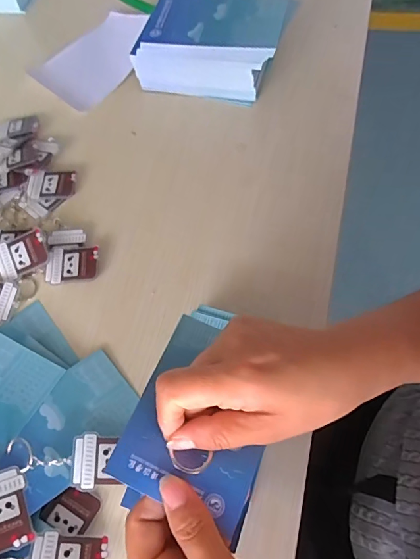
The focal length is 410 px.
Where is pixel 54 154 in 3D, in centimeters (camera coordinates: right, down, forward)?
(-17.4, -13.3, 45.5)

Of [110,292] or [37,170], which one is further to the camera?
[37,170]

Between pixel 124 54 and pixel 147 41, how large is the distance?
11.2 cm

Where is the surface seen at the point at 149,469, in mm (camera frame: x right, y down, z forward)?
(-34, 105, 208)

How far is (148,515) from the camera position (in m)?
0.201

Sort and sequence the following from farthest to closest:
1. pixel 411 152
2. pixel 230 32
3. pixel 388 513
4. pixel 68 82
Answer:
pixel 411 152, pixel 68 82, pixel 230 32, pixel 388 513

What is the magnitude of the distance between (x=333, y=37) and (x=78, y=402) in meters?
0.496

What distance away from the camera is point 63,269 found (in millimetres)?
380

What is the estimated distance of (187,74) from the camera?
46.9 centimetres

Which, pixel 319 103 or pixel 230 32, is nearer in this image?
pixel 230 32

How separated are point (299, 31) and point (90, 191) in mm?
300

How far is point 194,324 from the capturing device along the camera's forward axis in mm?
301

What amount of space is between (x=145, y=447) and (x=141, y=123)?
0.371 meters

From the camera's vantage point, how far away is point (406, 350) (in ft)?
0.792

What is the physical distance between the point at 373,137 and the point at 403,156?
0.145 m

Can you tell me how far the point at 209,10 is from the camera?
453 mm

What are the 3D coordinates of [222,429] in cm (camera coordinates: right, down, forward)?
(0.6, 8.1, 21.1)

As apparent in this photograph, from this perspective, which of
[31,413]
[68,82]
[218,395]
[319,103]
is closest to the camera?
[218,395]

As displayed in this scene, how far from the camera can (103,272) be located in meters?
0.379

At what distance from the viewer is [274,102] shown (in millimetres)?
474

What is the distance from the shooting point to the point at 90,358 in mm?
335

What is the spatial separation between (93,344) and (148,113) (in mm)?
280
